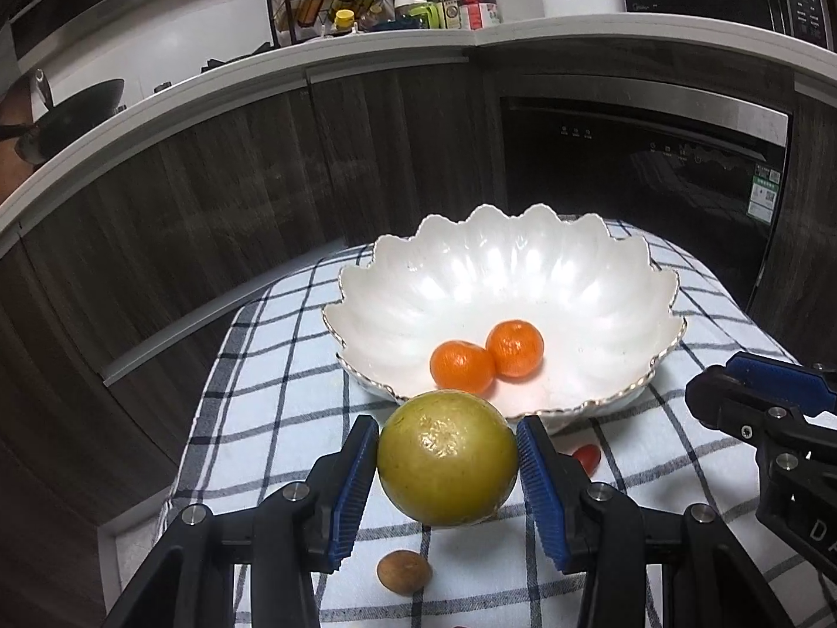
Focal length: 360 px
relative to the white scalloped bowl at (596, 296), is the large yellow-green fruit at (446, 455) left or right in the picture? left
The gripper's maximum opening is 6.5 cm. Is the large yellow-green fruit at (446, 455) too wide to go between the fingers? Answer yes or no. No.
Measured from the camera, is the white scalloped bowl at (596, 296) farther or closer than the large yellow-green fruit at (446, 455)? farther
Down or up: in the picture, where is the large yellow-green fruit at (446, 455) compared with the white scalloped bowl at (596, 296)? down
